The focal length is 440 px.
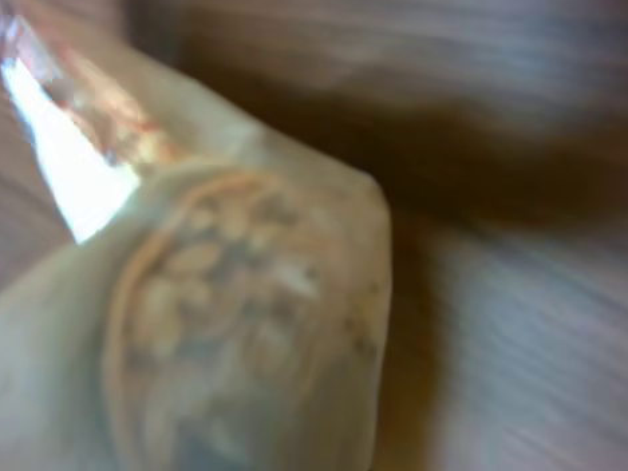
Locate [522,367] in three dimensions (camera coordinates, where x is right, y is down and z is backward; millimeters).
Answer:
(46, 29, -99)

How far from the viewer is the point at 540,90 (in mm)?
74

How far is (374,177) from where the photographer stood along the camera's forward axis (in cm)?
9.6

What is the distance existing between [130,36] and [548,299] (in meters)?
0.12

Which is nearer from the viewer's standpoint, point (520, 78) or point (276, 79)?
point (520, 78)

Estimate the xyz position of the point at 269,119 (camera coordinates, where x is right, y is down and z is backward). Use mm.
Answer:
(-11, -28, -103)

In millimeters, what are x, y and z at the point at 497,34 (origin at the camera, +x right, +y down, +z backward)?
(30, -33, -73)

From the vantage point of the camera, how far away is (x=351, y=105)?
3.61 inches

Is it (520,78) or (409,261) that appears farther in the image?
(409,261)

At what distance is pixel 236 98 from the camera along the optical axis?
10.5 cm

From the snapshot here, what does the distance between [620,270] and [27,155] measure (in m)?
0.20

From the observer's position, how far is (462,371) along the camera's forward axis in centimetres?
10.7

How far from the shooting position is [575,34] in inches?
2.70

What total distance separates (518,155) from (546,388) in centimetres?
5.3

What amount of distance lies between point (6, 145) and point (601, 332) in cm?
21.6

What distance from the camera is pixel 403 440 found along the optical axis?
0.424 feet

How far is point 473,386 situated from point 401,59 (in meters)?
0.08

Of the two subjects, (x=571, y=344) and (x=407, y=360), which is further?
(x=407, y=360)

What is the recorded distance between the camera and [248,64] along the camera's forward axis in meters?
0.10

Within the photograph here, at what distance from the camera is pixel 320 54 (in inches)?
3.54

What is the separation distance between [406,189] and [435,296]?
0.087 feet
